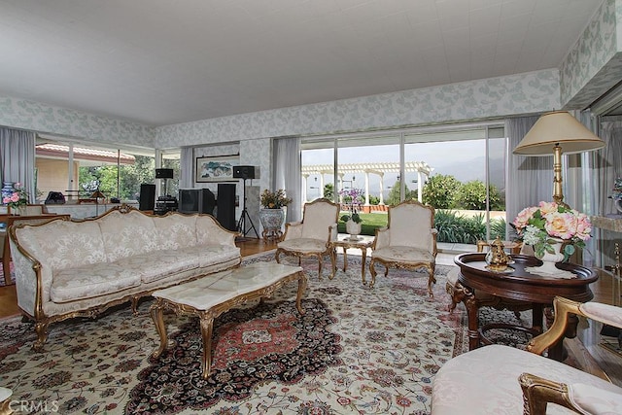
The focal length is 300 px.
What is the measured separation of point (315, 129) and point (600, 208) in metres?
4.63

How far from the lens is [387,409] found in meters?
1.50

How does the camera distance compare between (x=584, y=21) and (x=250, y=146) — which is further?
(x=250, y=146)

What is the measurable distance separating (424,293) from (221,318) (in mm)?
2139

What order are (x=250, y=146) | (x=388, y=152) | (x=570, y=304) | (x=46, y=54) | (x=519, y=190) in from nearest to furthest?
(x=570, y=304) → (x=46, y=54) → (x=519, y=190) → (x=388, y=152) → (x=250, y=146)

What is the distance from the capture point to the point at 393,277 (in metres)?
4.00

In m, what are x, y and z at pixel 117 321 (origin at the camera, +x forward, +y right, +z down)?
(2.58, -1.65, 0.97)

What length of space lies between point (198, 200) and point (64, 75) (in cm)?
341

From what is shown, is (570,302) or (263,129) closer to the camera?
(570,302)

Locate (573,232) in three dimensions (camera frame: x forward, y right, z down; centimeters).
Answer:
(166, 144, 14)

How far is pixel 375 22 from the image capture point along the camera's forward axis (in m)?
3.27

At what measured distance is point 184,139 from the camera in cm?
809

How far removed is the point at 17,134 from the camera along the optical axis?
238 inches

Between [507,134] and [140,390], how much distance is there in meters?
5.78

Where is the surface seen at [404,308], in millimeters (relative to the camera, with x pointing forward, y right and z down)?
(2893, 897, 966)

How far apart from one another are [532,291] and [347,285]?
2.21 m

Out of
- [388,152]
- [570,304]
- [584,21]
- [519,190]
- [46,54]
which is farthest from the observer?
[388,152]

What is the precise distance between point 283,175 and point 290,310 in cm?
455

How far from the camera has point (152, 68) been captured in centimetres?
445

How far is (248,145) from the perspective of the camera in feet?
23.6

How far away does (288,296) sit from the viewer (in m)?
3.18

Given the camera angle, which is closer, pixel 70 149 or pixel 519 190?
pixel 519 190

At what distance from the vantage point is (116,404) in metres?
1.51
